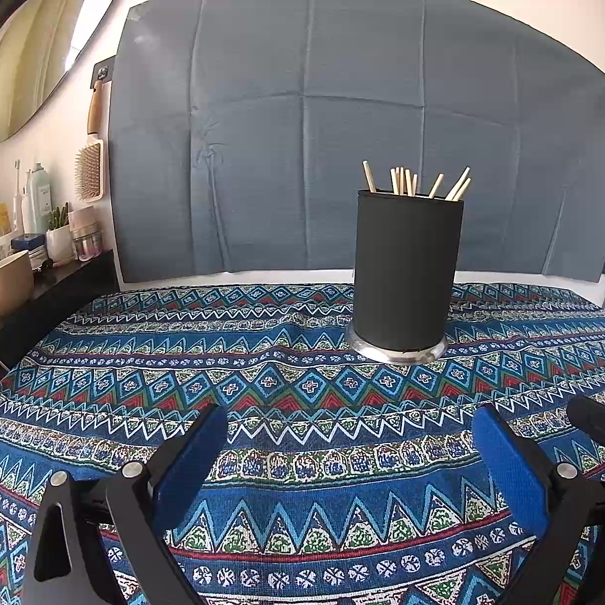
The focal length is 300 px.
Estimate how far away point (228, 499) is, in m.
0.157
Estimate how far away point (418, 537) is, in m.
0.142
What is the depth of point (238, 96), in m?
0.376
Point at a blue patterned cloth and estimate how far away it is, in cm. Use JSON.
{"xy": [300, 394], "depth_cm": 25.7}
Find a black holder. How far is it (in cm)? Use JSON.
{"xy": [407, 269], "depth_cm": 27.0}
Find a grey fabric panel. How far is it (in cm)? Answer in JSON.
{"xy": [350, 123], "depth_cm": 42.6}
